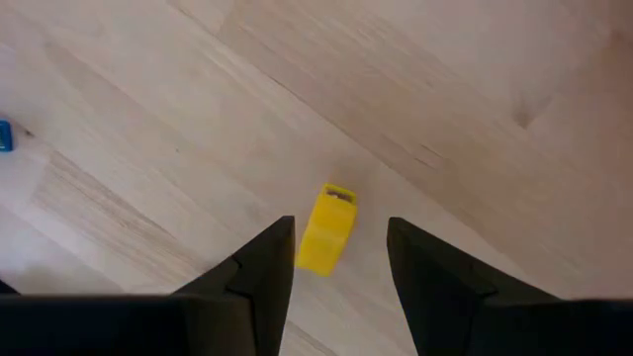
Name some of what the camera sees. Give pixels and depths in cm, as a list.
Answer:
- small yellow stapler [326, 229]: 12.9 cm

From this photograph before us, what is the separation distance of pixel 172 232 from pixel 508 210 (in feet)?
0.522

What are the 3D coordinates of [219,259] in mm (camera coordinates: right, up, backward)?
(-49, -42, -163)

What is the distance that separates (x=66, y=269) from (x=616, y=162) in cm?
27.1

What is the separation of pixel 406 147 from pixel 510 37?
0.189ft

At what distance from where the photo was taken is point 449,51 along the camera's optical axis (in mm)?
128

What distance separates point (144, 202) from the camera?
0.161 meters

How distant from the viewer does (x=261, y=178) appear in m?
0.150

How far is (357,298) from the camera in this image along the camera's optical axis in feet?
0.514

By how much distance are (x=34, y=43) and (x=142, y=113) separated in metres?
0.061

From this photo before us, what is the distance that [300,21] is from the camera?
133 millimetres

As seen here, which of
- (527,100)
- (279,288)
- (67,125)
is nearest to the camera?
(279,288)

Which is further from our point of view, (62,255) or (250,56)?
(62,255)

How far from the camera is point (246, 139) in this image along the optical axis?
0.483ft

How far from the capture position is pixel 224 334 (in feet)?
0.150

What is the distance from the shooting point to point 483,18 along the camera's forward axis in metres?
0.124

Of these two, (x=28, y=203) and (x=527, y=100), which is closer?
(x=527, y=100)

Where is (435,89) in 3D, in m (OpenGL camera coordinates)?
(0.050, 0.036, -0.132)
